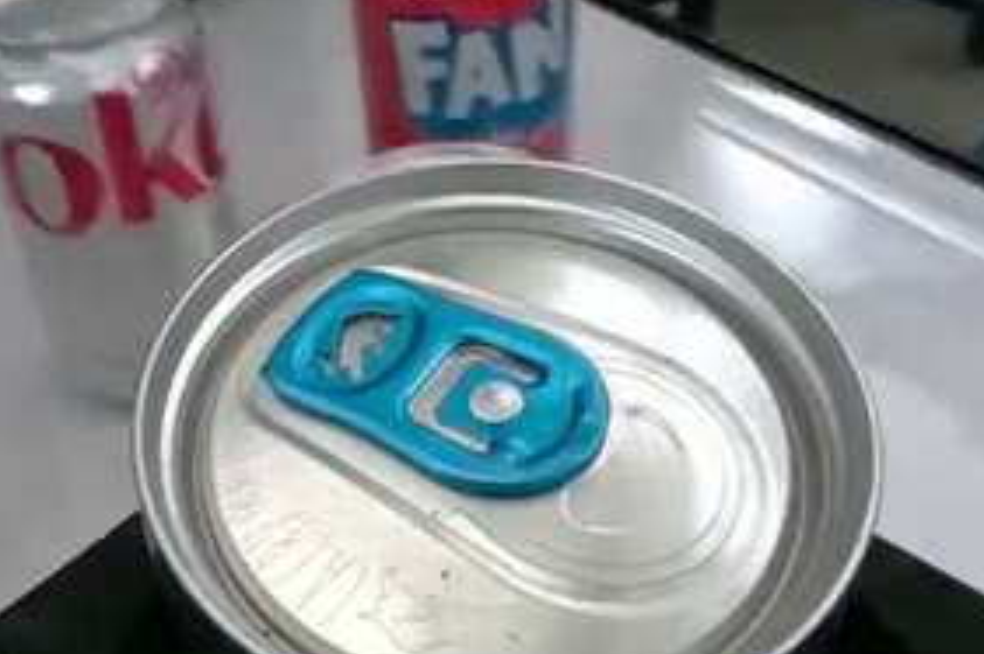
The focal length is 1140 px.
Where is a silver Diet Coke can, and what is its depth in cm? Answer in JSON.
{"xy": [92, 82], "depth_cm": 28.0}
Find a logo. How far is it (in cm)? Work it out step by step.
Position in the image: (481, 71)
Edge pixels: (403, 83), (568, 50)
Apparent span = √((568 − 403)² + (83 − 50)²) = 168 px
Physical span ≈ 4.8 cm
Distance from the camera = focal length × physical span / apparent span = 1140 × 4.8 / 168 = 32.6 cm
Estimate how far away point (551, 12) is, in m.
0.314
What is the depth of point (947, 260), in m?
0.366
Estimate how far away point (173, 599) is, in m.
0.078
